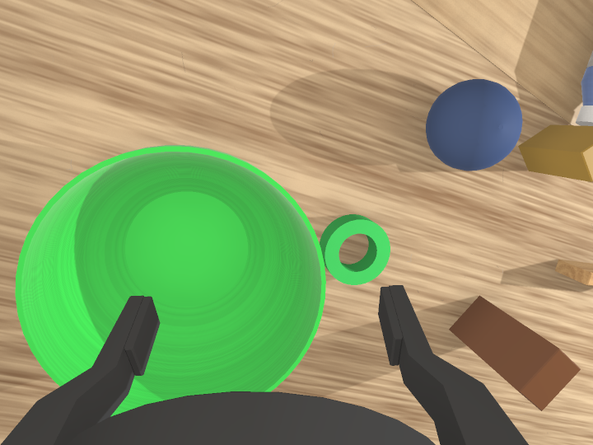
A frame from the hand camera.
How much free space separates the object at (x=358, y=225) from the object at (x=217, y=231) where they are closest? approx. 35 mm
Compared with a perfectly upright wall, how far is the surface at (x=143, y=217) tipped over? approx. 90°
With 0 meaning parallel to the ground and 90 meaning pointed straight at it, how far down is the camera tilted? approx. 72°
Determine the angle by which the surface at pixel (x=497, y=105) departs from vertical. approx. 65°
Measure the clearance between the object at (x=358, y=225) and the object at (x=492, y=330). approx. 104 mm
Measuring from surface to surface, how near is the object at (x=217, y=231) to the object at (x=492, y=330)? approx. 162 mm
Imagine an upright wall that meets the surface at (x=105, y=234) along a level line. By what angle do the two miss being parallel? approx. 39°
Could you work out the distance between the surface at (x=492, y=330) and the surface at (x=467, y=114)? approx. 185 mm
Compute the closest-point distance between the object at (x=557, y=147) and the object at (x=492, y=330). approx. 119 mm
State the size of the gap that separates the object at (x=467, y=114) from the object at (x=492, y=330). approx. 127 mm
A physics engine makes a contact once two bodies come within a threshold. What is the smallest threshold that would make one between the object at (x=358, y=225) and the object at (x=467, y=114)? approx. 68 mm
